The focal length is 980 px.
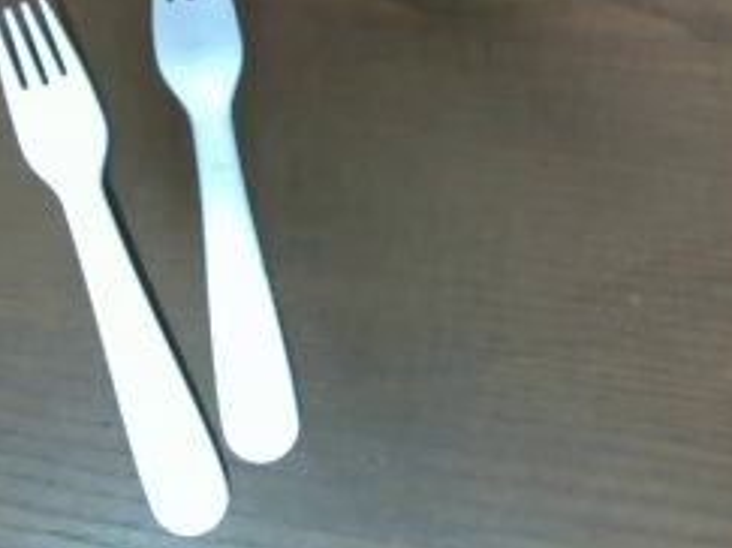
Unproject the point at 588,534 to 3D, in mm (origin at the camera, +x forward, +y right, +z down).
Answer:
(298, 64, 76)

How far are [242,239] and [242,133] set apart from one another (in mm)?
32

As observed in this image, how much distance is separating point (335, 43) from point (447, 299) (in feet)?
0.278

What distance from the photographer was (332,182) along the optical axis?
29.5cm

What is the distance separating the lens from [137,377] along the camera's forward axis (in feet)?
0.929

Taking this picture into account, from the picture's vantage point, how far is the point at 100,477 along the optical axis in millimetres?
283

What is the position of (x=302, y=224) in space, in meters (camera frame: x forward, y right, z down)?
(0.293, -0.019, -0.015)

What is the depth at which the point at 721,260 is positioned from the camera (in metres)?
0.307

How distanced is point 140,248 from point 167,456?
0.061 meters

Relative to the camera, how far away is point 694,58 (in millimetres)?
309

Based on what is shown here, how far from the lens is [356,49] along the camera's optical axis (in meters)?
0.297

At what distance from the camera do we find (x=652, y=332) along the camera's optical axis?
0.303m

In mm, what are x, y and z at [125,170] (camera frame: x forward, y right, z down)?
(288, -72, -31)

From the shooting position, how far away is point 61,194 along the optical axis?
0.283 metres

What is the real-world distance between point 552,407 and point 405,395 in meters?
0.044

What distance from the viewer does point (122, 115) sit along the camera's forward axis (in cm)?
28.8

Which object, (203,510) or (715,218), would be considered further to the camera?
(715,218)

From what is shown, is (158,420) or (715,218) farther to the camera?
(715,218)

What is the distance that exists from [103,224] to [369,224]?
0.079 m

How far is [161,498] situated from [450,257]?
110mm
